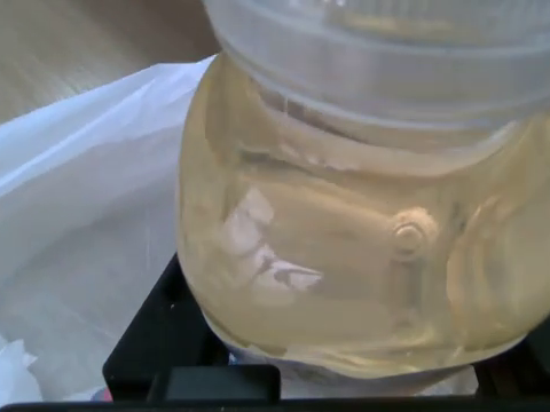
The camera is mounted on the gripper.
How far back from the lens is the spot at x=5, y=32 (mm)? ~392 mm
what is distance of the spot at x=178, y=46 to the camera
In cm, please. ~39.8 cm
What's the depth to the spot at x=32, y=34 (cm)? ~39.2 cm
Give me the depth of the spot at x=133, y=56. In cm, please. ~38.8 cm
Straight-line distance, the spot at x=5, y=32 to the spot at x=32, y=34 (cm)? ~2.6 cm
